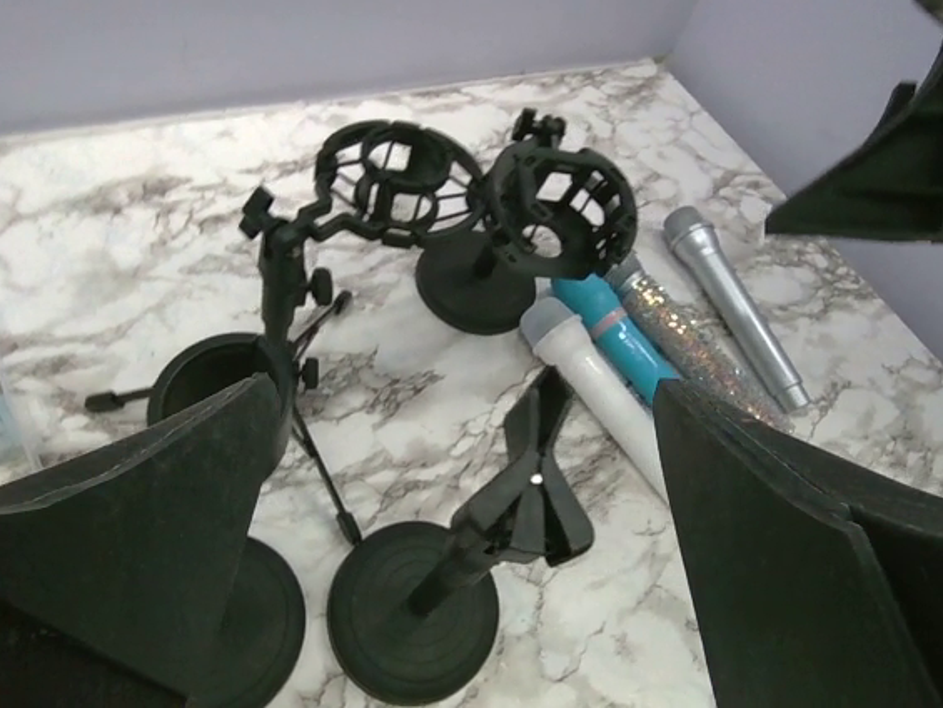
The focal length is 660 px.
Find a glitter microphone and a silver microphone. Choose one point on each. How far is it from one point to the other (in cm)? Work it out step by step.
Glitter microphone: at (671, 324), depth: about 58.9 cm
Silver microphone: at (690, 239), depth: about 67.6 cm
Offset across the image: about 9.7 cm
Depth offset = 67.6 - 58.9 = 8.7 cm
Distance = sqrt(offset across the image^2 + depth offset^2) = sqrt(9.7^2 + 8.7^2) = 13.0 cm
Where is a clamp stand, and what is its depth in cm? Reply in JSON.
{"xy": [571, 197], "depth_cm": 45.2}
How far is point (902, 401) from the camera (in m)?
0.684
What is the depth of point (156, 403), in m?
0.210
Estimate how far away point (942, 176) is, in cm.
31.5
